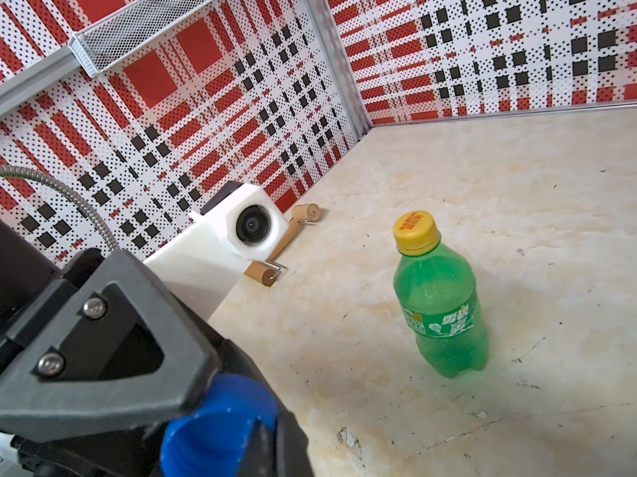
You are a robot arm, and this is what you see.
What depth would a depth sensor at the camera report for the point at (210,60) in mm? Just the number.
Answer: 632
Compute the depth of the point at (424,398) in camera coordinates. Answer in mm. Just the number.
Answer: 327
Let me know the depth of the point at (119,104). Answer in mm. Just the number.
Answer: 546
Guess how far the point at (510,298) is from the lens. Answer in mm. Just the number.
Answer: 370
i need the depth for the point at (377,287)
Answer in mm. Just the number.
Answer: 455
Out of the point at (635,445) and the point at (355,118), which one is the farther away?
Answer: point at (355,118)
